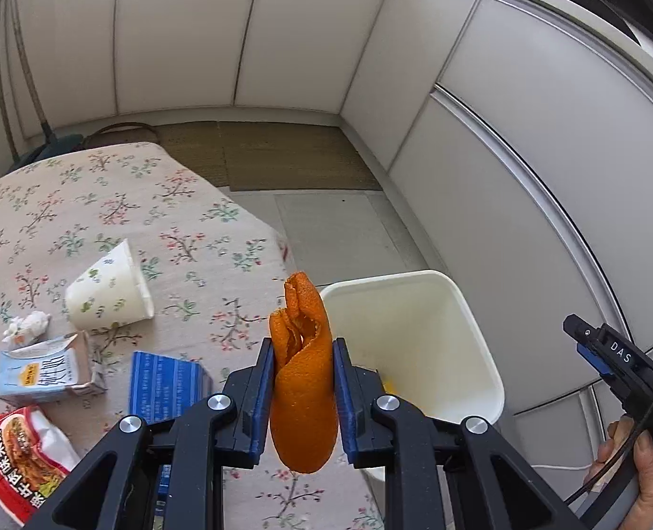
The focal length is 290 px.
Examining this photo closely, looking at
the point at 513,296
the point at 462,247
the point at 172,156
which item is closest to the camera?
the point at 513,296

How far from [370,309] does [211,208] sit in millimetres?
245

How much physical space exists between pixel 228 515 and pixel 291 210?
686 millimetres

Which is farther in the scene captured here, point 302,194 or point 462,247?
point 302,194

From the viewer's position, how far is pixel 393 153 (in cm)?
79.7

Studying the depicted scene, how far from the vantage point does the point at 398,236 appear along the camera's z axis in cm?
82.4

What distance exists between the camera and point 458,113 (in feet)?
1.825

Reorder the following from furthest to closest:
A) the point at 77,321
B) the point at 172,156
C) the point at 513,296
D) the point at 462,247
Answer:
1. the point at 172,156
2. the point at 462,247
3. the point at 513,296
4. the point at 77,321

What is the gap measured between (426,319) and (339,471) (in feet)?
0.902

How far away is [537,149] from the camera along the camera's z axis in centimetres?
40.5

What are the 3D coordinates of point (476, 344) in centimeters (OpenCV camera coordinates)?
(20.3, 10.4, 34.7)

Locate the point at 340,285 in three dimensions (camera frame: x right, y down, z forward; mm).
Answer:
(16, 22, 322)

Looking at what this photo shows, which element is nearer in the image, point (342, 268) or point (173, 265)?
point (173, 265)

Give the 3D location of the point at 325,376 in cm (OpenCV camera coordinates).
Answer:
(0.0, 4.0, 10.0)

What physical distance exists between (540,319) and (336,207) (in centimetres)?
59.1

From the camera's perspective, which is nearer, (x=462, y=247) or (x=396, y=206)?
(x=462, y=247)

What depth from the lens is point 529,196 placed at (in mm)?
443

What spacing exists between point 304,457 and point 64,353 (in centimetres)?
22.5

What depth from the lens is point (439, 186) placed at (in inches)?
25.93

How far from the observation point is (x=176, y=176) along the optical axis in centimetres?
36.4

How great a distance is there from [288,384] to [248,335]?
17.8 centimetres

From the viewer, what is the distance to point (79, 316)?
18.9cm

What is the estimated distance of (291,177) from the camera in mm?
833
